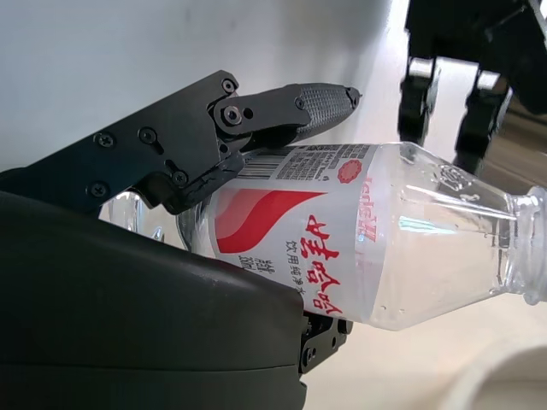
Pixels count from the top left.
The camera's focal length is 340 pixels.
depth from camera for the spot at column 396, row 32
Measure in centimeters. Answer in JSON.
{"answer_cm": 28.9}
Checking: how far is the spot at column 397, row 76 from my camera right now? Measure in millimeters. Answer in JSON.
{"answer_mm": 329}
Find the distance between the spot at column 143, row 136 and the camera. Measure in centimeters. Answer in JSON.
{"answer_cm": 7.6}
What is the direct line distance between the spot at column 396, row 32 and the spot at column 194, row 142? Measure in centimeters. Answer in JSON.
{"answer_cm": 27.5}
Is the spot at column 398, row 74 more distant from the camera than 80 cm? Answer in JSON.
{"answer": false}
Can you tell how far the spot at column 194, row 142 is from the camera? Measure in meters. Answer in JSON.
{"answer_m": 0.082}
